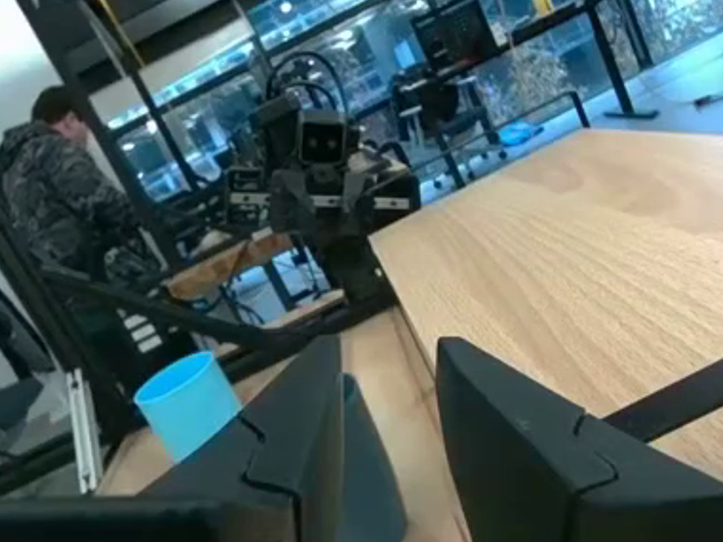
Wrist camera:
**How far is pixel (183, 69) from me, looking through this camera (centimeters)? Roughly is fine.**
About 454 centimeters.

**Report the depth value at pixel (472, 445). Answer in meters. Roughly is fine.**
0.09 meters or so.

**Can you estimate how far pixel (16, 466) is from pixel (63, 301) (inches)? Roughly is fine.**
Just about 11 inches.

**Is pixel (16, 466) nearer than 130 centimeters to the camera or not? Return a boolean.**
true

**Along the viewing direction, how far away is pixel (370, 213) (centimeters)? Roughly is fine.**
Roughly 61 centimeters.

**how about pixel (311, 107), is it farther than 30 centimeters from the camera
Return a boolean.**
true

